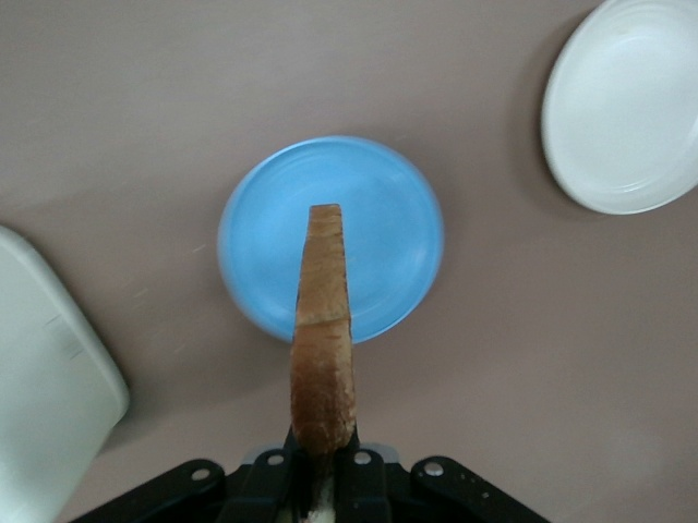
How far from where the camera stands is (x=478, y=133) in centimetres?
39.1

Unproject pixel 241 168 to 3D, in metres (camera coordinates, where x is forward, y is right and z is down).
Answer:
(0.375, -0.099, -0.087)

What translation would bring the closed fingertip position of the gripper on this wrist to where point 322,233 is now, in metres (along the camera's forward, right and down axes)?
(0.017, -0.003, -0.076)

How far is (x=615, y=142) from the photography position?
0.40 meters

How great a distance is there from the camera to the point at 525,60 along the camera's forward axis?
374 mm

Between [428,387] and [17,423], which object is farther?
[428,387]

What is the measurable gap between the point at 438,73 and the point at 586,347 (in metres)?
0.35

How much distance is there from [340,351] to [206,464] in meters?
0.05

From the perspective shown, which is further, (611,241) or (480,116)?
(611,241)

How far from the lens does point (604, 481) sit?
577 millimetres

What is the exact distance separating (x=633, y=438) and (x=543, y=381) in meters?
0.18

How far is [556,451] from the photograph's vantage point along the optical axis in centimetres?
54.5

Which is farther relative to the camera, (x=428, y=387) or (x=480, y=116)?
(x=428, y=387)

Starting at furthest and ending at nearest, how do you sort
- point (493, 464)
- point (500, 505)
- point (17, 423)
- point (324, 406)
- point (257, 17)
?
point (493, 464)
point (257, 17)
point (17, 423)
point (324, 406)
point (500, 505)

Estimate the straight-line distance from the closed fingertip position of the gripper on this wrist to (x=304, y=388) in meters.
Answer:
0.06

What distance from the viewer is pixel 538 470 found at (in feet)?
1.81

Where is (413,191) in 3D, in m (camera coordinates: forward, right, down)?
(0.386, 0.056, -0.068)

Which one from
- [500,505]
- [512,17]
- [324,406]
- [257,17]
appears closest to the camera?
[500,505]

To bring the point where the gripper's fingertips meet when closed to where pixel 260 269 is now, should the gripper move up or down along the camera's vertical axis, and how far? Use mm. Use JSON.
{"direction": "up", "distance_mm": 59}

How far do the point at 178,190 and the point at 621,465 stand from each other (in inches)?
25.67

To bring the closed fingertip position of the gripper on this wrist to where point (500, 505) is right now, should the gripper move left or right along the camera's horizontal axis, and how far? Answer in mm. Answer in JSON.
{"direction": "right", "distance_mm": 44}

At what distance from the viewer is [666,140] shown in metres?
0.40

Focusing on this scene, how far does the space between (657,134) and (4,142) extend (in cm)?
57.8

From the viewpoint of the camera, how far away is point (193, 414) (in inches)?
17.94

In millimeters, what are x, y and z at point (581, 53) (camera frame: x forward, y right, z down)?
(366, 200, -186)

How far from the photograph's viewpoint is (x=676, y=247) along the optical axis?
0.46 m

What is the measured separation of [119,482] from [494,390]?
44.3cm
